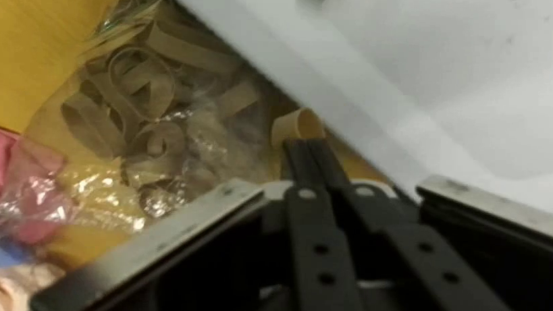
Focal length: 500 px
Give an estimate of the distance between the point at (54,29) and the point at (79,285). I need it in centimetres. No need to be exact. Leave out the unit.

39

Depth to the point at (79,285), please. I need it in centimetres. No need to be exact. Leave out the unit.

9

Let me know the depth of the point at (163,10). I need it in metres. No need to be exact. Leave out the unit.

0.27

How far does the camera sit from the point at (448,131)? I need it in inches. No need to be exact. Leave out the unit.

11

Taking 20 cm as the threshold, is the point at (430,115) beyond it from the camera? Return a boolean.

True

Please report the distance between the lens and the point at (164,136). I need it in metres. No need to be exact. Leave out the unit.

0.28

